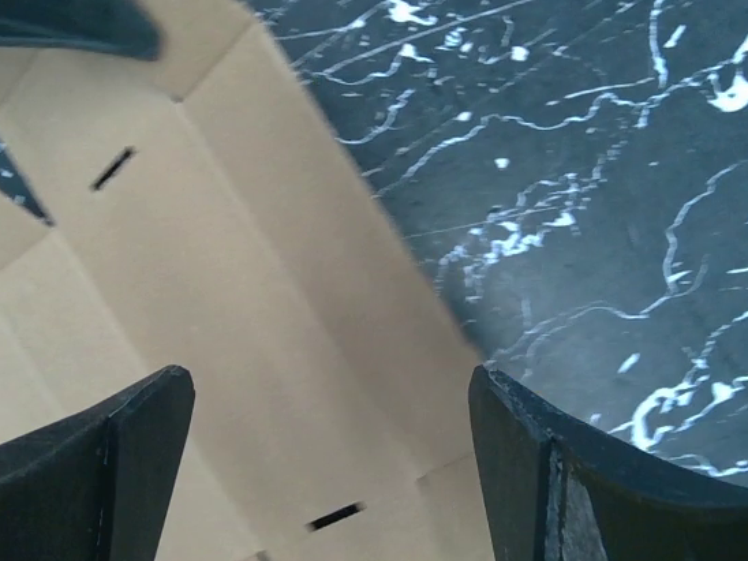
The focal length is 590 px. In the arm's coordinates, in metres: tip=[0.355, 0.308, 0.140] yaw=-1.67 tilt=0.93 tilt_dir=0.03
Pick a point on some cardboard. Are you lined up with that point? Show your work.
Cardboard: pixel (217, 262)
Going straight down, the gripper lands at: (381, 361)
Error right in the picture ≈ -0.062 m
Error up in the picture ≈ 0.041 m
Picture right, in the arm's axes = (cos(yaw), sin(yaw)) = (cos(-1.67), sin(-1.67)) = (-0.099, -0.995)
Picture up, in the arm's axes = (-sin(yaw), cos(yaw)) = (0.995, -0.099)
Move = error right × picture right + error up × picture up = -0.062 × (-0.099, -0.995) + 0.041 × (0.995, -0.099) = (0.047, 0.058) m
Target = tip + move = (0.355, 0.308) + (0.047, 0.058) = (0.402, 0.366) m
Distance to move = √(0.047² + 0.058²) = 0.075 m
Lined up (within 0.02 m)? 0.075 ≥ 0.02, so no
